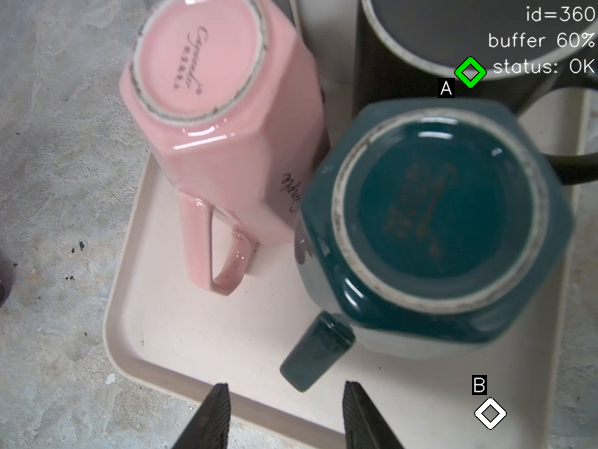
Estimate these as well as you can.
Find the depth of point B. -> 15.0 cm
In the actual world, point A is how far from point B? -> 16.2 cm
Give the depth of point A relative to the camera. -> 9.1 cm
